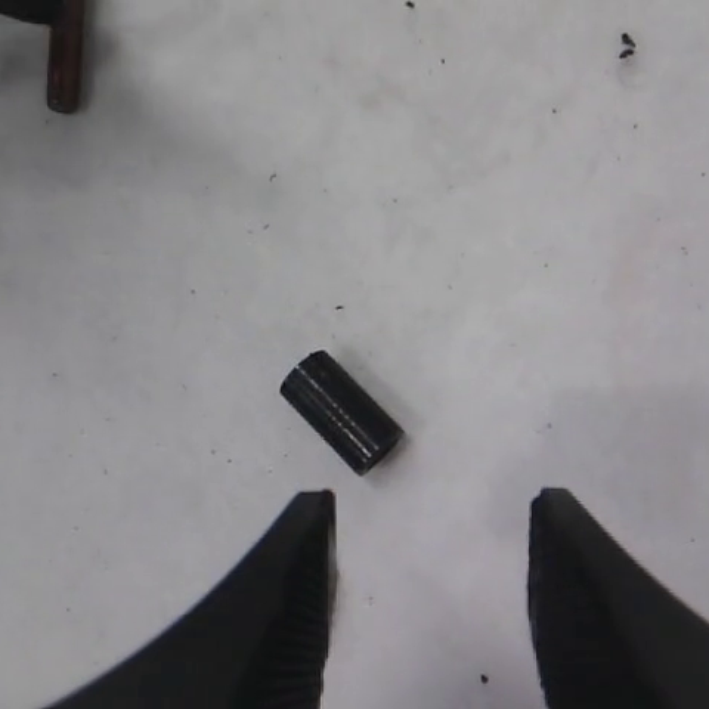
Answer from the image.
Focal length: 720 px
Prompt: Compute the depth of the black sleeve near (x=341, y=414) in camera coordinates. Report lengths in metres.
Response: About 0.20 m.

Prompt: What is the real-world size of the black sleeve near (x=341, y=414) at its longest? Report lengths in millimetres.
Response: I'd put the black sleeve near (x=341, y=414) at 36 mm.

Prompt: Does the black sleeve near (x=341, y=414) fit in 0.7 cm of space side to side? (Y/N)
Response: N

